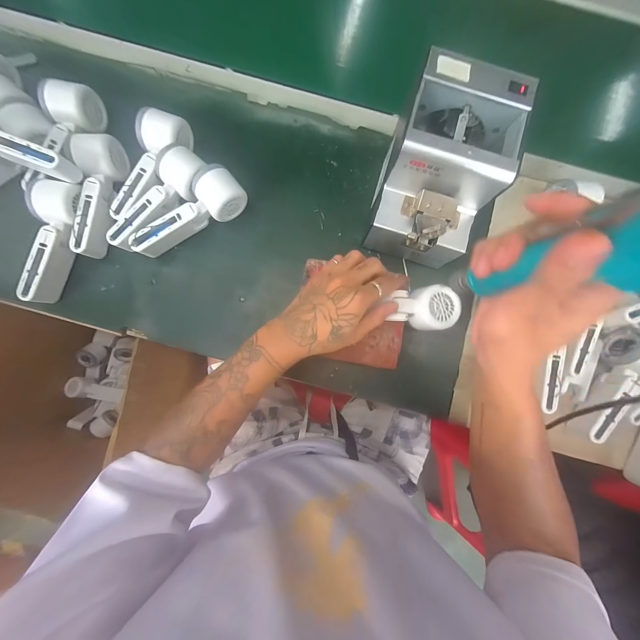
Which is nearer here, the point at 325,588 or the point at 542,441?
the point at 325,588

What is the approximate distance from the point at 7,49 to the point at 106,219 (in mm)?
340

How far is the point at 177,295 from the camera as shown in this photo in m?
0.400

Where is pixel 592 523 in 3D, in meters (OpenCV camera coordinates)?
(0.423, 0.316, 0.419)

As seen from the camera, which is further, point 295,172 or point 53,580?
point 295,172

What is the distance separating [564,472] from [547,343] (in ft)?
1.308

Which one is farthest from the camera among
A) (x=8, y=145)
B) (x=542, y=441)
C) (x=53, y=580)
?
(x=8, y=145)

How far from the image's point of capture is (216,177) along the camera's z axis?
0.369m

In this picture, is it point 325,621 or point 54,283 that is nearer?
point 325,621

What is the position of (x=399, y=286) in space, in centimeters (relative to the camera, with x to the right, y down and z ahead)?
(10.0, -4.3, 34.0)

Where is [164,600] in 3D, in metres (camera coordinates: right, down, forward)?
(-0.114, 0.205, 0.197)

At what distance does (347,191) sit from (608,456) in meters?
0.566

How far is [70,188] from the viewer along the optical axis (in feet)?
1.143

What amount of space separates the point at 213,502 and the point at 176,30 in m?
0.740

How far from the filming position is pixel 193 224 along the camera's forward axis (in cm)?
37.9

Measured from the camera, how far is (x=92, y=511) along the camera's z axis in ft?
0.841

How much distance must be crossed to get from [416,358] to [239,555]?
0.318m

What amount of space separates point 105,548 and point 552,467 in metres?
0.404

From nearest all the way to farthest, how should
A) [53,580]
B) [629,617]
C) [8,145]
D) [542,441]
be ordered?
1. [53,580]
2. [542,441]
3. [8,145]
4. [629,617]

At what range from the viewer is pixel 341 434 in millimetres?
522

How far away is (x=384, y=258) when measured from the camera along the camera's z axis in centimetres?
41.6

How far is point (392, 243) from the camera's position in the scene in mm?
385

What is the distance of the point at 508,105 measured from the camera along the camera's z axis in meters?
0.292
